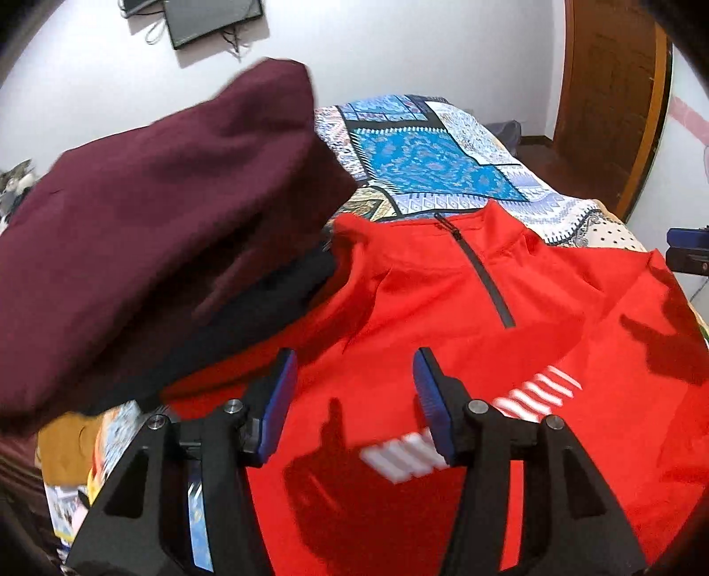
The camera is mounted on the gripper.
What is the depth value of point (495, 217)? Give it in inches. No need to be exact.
11 inches
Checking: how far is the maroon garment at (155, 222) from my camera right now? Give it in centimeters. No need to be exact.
8 centimeters
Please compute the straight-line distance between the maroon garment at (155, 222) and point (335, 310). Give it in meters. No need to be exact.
0.12 meters
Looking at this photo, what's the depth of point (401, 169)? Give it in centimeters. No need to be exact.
43 centimeters
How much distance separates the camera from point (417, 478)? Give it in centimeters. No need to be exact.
13 centimeters
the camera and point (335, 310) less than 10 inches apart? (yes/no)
Yes
